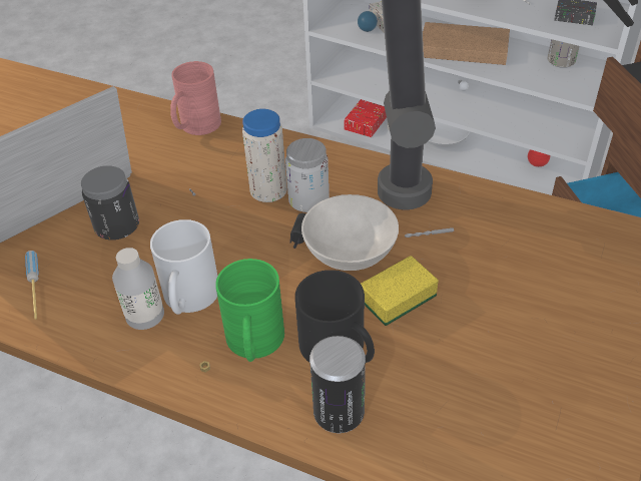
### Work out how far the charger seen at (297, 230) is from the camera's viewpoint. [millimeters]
1196 mm

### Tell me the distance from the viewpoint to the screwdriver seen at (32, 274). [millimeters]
1165 mm

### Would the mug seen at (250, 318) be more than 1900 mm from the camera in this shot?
no

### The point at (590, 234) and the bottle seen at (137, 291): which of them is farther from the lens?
the point at (590, 234)

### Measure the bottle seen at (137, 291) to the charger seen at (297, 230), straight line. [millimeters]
274 mm

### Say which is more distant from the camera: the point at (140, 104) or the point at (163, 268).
the point at (140, 104)

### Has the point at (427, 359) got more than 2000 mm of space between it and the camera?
no

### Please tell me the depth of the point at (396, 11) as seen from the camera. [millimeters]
1028 mm

